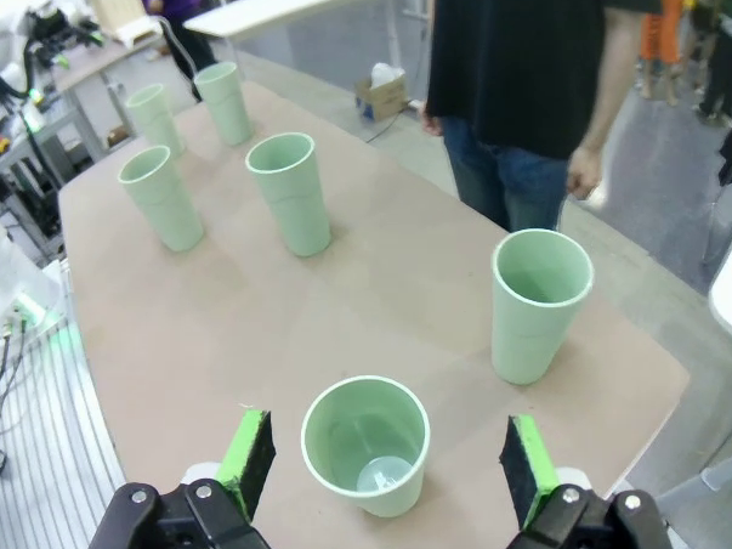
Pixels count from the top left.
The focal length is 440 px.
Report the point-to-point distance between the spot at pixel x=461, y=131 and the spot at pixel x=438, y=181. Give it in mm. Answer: Roughly 1232 millimetres.
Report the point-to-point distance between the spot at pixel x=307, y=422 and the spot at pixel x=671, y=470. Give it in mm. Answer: Roughly 1373 millimetres.
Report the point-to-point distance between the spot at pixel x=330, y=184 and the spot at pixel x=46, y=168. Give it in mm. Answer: Roughly 2165 millimetres.
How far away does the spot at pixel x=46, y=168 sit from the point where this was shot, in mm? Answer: Roughly 1943 millimetres.
